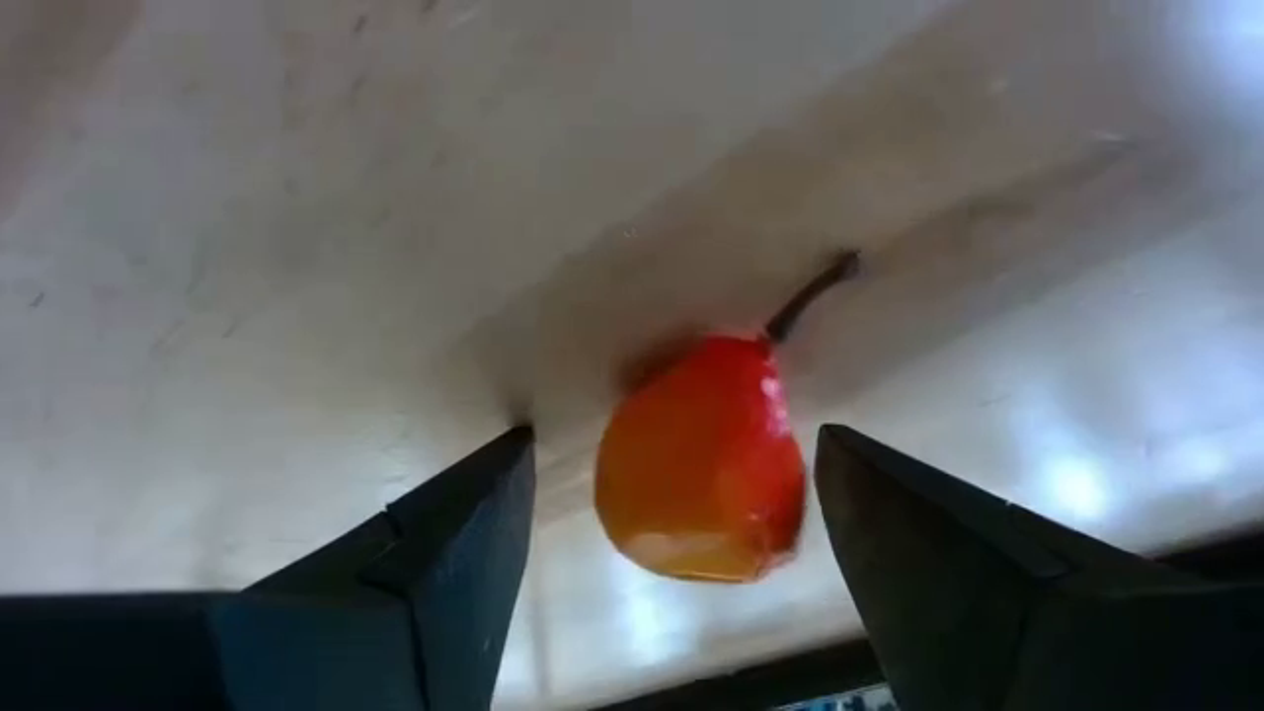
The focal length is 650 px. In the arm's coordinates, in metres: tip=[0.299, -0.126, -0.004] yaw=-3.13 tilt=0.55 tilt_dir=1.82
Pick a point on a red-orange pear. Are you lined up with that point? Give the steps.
Red-orange pear: pixel (704, 459)
Going straight down, the gripper lands at: (689, 462)
Error right in the image ≈ -0.002 m
Error up in the image ≈ 0.020 m
Image right, in the arm's axes = (cos(yaw), sin(yaw)) = (cos(-3.13), sin(-3.13)) = (-1.000, -0.012)
Image up, in the arm's axes = (-sin(yaw), cos(yaw)) = (0.012, -1.000)
Move = error right × image right + error up × image up = -0.002 × (-1.000, -0.012) + 0.020 × (0.012, -1.000) = (0.002, -0.020) m
New position = tip + move = (0.299, -0.126) + (0.002, -0.020) = (0.301, -0.146) m
Length of the move = √(0.002² + (-0.020)²) = 0.02010 m
Lined up (within 0.02 m)? 0.02010 ≥ 0.02, so no
